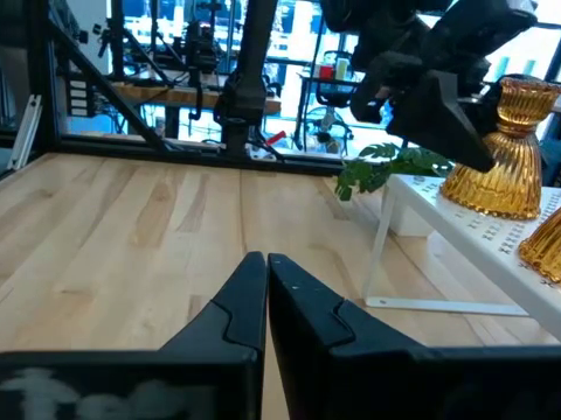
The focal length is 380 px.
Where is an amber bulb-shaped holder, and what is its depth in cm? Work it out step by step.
Position in the image: (500, 193)
Edges: (487, 214), (515, 79)
Size in pixels = sqrt((515 - 487)**2 + (214 - 79)**2) = 138 px
Real size ~ 9.4 cm
Depth = focal length * real size / size in pixels = 380 * 9.4 / 138 = 25.9 cm
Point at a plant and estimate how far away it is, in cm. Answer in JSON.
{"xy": [365, 174], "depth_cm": 54.0}
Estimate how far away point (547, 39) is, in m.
3.182
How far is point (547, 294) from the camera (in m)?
0.180
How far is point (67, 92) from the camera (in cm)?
74.2
